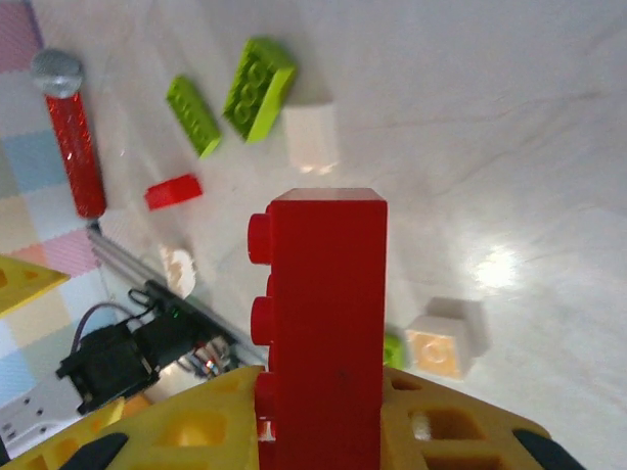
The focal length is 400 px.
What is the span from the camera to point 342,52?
9.21 inches

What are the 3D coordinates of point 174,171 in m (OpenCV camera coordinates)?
(-0.145, -0.067, 0.418)

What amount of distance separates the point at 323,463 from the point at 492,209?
170mm

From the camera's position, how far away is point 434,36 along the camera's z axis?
7.72 inches

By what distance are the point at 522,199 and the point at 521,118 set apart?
1.55 inches

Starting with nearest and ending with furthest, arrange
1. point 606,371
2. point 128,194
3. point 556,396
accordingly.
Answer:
point 606,371 < point 556,396 < point 128,194

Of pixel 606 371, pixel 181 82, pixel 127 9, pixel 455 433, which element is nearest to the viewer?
pixel 455 433

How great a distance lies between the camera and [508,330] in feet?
0.749

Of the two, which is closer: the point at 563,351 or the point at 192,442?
the point at 192,442

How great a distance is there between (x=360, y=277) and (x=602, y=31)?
0.158 meters

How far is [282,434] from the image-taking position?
7.6 cm

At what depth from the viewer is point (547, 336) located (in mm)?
214

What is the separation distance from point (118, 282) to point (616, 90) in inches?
28.76

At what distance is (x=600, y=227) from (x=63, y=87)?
0.532 m

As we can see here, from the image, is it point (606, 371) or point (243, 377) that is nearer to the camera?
point (243, 377)

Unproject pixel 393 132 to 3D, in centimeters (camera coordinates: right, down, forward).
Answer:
(4.6, -5.9, 23.1)

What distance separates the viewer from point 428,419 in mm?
70

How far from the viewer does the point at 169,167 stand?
0.423 meters

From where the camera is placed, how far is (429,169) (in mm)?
225

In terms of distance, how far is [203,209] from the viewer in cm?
40.9

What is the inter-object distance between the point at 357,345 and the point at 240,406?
0.024 m

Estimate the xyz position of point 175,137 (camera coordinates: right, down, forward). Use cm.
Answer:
(-13.5, -9.5, 39.2)

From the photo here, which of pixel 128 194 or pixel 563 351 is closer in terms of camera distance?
pixel 563 351
